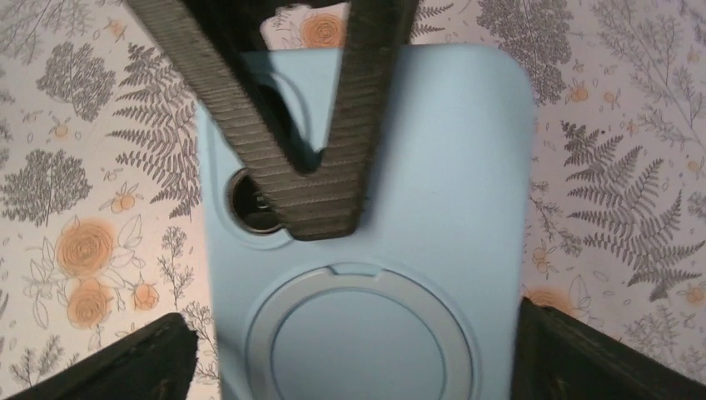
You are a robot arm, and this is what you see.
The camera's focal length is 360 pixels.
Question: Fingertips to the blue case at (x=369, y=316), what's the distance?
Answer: 0.019 metres

